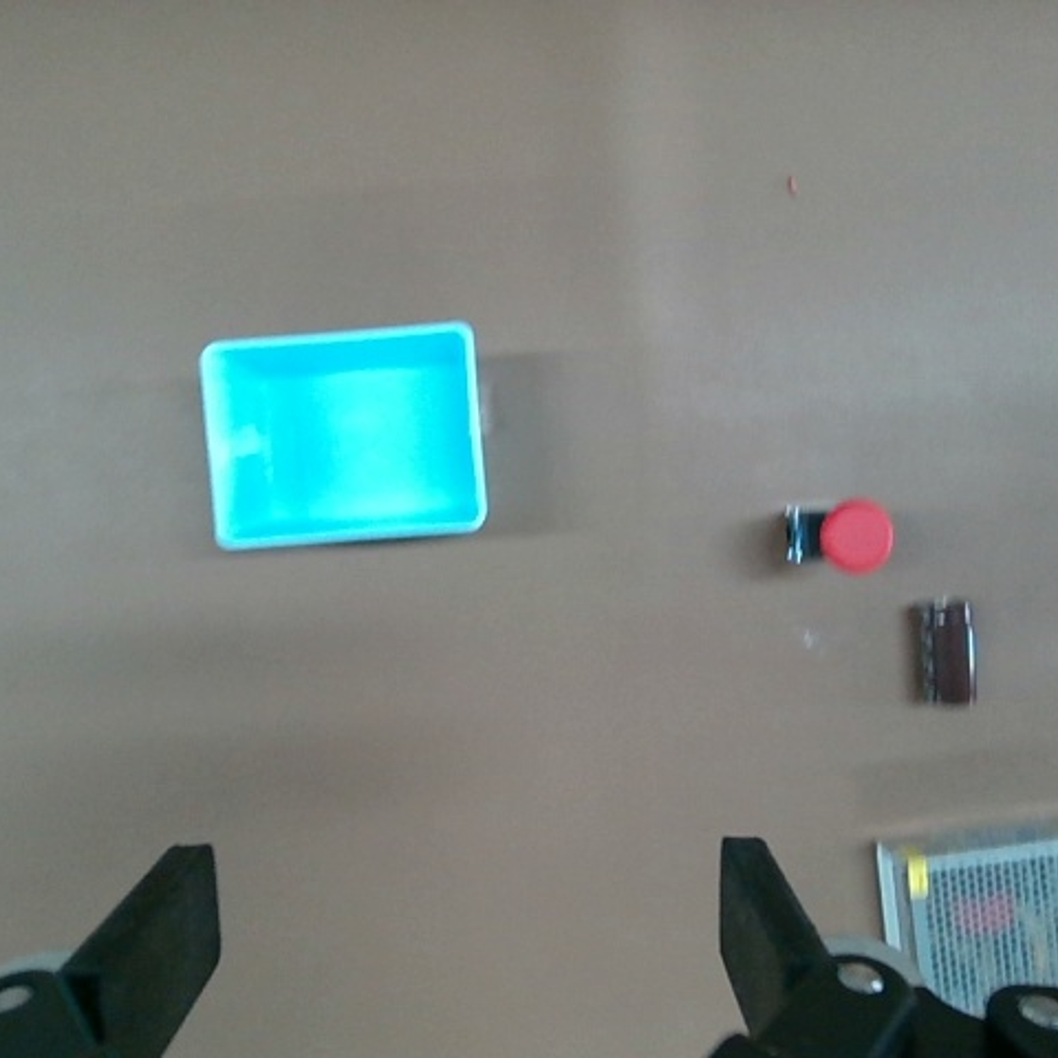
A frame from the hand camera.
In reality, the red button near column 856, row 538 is 4 cm wide.
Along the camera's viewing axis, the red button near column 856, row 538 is 46 cm out.
